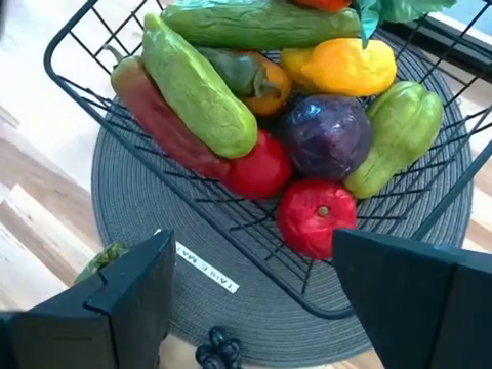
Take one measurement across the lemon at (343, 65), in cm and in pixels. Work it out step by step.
Physical span ≈ 7.2 cm
Edge pixels: (305, 62), (395, 71)
Span in pixels = sqrt((395 - 305)^2 + (71 - 62)^2) = 90 px
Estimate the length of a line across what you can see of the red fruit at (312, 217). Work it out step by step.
Physical span ≈ 6.3 cm
Edge pixels: (289, 245), (340, 185)
Span in pixels = sqrt((340 - 289)^2 + (245 - 185)^2) = 79 px
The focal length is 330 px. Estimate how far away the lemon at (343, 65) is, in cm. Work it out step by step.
Distance = focal length * physical span / span in pixels = 330 * 7.2 / 90 = 26.4 cm
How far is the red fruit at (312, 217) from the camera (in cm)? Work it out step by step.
Distance = focal length * physical span / span in pixels = 330 * 6.3 / 79 = 26.3 cm
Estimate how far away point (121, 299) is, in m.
0.062
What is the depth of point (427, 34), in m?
0.326
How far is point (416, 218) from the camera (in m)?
0.305
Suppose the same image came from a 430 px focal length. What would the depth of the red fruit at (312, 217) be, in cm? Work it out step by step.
Distance = focal length * physical span / span in pixels = 430 * 6.3 / 79 = 34.3 cm
